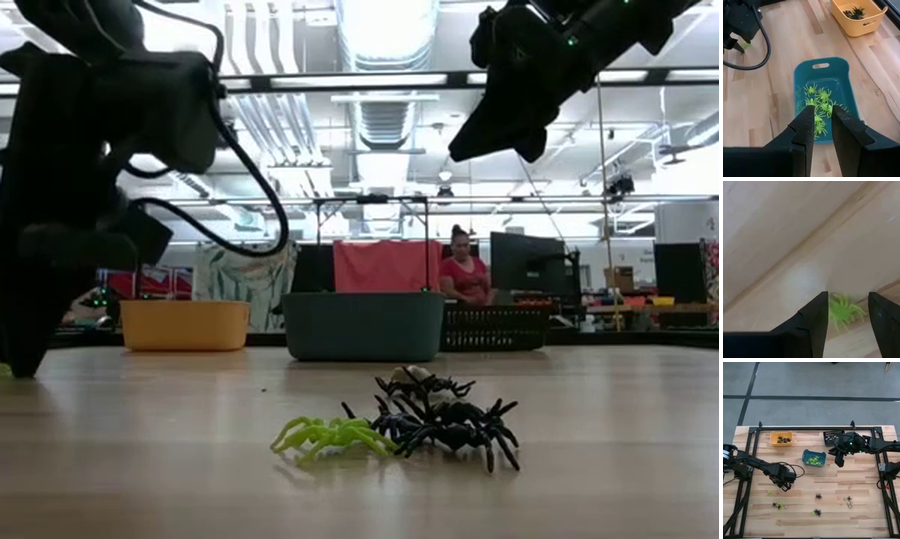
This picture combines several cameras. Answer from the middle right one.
> In the hand cam, gripper up or down to aim squarely at the lime green spider @ [843, 313]? Answer in a sentence.
The answer is down.
> What's the distance from my viewpoint to the lime green spider @ [843, 313]? Answer in a sentence.
It's 0.11 m away.
